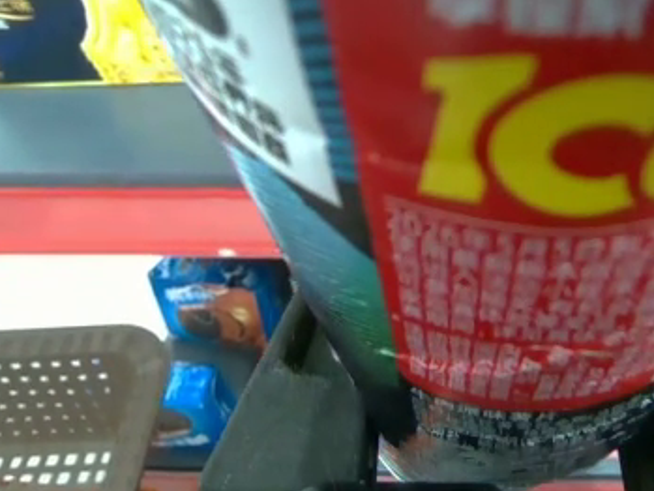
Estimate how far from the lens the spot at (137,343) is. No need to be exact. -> 350 millimetres
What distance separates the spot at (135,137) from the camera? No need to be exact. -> 392 millimetres
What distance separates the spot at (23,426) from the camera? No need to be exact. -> 385 millimetres
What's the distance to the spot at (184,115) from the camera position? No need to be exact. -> 400 millimetres
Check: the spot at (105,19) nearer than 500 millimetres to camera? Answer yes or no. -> yes
